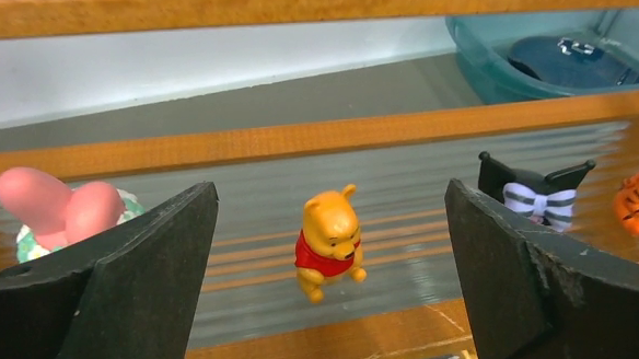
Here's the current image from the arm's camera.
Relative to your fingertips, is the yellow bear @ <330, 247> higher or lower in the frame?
lower

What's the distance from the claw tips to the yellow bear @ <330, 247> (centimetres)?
3.6

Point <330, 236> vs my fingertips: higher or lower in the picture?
lower

